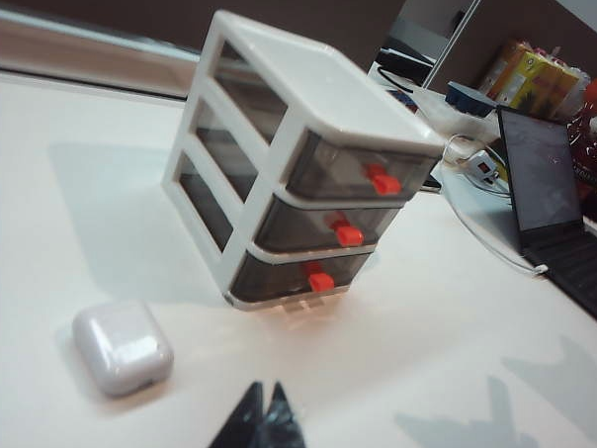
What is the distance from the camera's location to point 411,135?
1.018ft

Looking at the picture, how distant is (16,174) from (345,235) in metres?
0.254

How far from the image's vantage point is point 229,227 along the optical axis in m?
0.347

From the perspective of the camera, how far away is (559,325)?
52.0cm

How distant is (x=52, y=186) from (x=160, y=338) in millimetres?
172

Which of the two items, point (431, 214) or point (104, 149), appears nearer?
point (104, 149)

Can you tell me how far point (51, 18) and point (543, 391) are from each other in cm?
68.4

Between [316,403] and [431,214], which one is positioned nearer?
[316,403]

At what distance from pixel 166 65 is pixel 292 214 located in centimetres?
44.3

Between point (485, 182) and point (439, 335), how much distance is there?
49.8cm

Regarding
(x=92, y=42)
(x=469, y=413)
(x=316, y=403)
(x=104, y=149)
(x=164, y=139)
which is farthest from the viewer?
(x=92, y=42)

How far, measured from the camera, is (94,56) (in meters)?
0.563

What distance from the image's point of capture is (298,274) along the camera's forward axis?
345mm

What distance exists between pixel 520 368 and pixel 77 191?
1.391 ft

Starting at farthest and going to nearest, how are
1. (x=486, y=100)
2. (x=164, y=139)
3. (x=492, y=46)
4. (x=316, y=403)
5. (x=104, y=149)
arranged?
(x=492, y=46) > (x=486, y=100) > (x=164, y=139) > (x=104, y=149) > (x=316, y=403)

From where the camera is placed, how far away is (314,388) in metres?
0.310

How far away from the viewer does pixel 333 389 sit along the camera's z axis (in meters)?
0.315

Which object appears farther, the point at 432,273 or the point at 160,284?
the point at 432,273

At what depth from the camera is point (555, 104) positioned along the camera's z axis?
3.190ft

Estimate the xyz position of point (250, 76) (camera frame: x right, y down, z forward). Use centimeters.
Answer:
(-3.6, -11.0, 33.7)

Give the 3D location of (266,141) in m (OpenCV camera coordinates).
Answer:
(-0.022, -0.056, 0.305)

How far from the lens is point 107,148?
0.426 metres

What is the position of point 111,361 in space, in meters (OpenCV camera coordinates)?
(-0.099, 0.073, 0.242)
